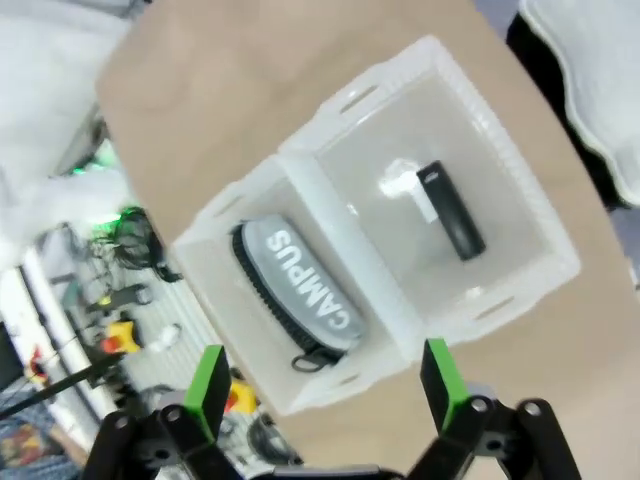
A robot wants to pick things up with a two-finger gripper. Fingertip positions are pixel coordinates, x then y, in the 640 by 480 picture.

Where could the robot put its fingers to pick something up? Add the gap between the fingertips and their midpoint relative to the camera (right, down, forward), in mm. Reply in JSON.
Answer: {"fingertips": [[432, 220], [471, 198]], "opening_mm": 52, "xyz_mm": [150, -43, 399]}

